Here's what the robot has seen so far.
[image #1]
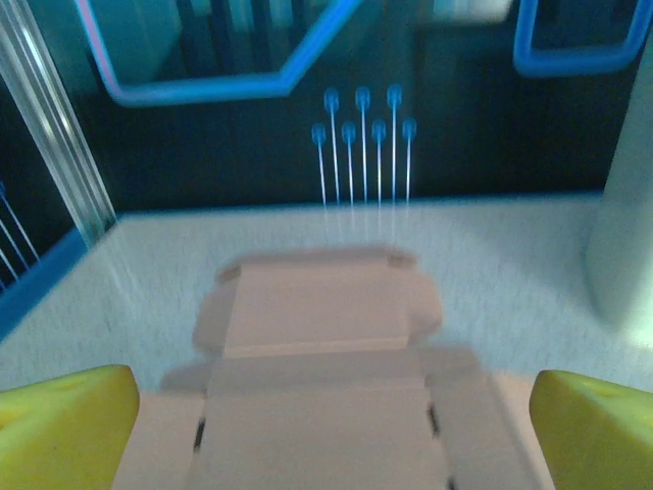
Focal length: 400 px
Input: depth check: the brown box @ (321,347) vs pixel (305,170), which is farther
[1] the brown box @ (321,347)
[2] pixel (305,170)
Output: 2
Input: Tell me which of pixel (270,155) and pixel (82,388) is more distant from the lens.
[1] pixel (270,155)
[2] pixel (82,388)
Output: 1
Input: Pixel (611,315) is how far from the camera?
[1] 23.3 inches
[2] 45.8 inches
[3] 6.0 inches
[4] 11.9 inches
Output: 4
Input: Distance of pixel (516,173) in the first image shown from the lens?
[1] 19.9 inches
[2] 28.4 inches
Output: 1
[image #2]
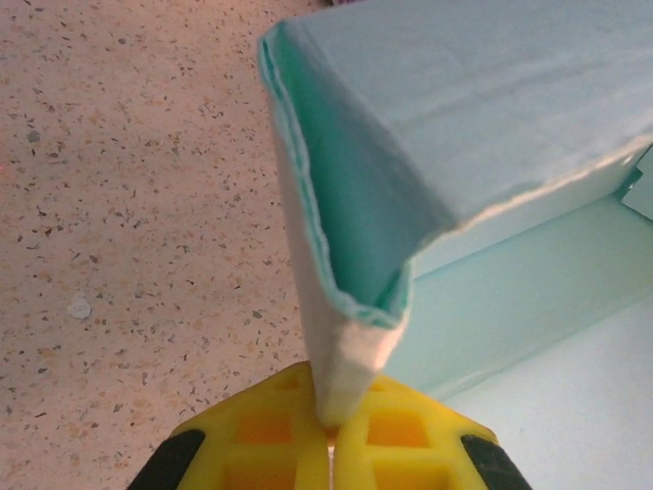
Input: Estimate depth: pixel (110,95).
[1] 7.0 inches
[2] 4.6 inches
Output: 1
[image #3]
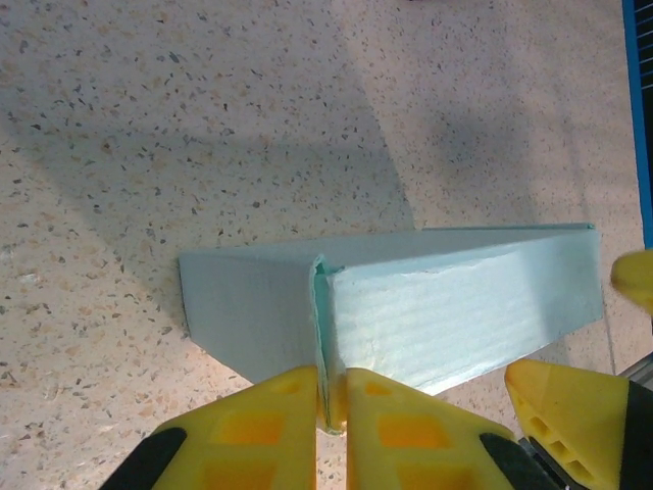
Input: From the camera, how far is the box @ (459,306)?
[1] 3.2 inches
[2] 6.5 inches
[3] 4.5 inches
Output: 3
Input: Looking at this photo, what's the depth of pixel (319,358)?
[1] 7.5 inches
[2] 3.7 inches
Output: 2
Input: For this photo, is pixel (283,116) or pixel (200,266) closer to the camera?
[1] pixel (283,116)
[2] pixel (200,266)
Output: 2
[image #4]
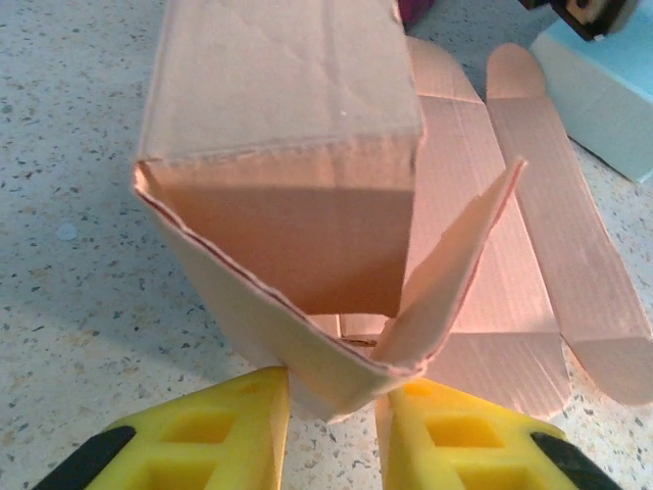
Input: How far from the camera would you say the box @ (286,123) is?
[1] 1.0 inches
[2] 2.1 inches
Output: 2
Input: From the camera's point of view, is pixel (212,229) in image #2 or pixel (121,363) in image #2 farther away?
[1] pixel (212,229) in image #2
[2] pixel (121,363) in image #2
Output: 1
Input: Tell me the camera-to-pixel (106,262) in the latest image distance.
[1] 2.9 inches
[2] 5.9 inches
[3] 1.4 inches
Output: 2
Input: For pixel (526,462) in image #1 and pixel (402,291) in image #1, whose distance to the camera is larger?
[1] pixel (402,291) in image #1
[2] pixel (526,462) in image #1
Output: 1
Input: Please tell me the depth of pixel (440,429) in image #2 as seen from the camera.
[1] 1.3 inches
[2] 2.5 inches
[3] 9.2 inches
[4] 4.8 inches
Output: 2
